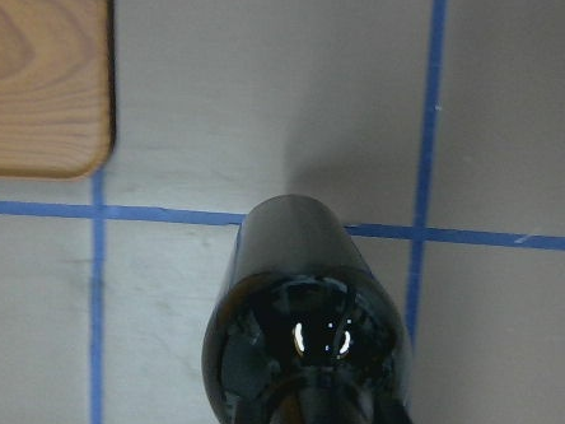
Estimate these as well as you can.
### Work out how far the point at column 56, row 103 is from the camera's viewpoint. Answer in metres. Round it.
approximately 0.43 metres

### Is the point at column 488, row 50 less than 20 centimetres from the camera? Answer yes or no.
no

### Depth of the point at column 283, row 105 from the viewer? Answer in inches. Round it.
approximately 17 inches

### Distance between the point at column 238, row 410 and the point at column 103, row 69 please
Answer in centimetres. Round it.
approximately 33 centimetres

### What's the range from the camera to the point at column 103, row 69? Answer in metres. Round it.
approximately 0.42 metres

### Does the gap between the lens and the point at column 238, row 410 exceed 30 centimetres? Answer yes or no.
no

